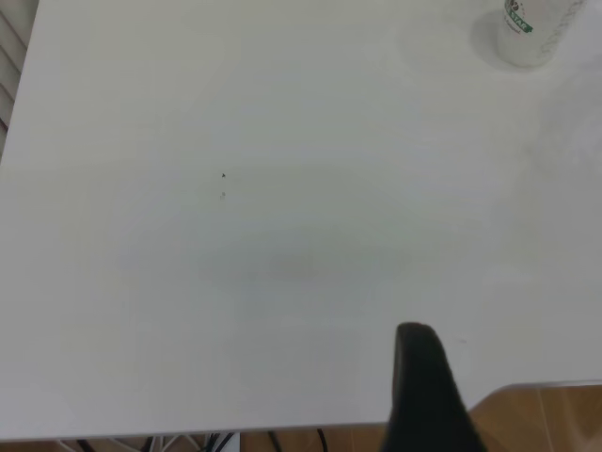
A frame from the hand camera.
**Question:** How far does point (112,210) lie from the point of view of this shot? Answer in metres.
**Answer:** approximately 0.54 m

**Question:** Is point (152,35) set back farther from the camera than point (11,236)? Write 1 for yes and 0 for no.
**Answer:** 1

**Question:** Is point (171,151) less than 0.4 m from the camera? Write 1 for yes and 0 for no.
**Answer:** 0

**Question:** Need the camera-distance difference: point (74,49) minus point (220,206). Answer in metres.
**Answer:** approximately 0.09 m

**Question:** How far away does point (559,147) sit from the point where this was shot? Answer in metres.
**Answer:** approximately 0.57 m

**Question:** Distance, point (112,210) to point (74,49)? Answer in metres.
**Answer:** approximately 0.21 m

